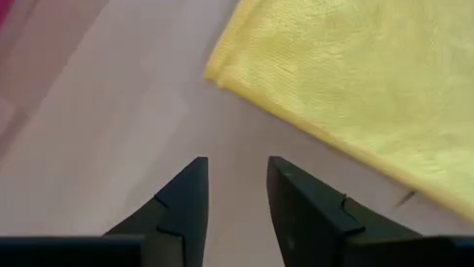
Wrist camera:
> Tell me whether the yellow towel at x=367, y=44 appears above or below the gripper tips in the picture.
above
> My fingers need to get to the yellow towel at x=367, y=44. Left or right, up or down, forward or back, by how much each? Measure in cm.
9.1 centimeters right, then 3.2 centimeters up, then 10.6 centimeters forward
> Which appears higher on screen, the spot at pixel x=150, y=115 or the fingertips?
the spot at pixel x=150, y=115
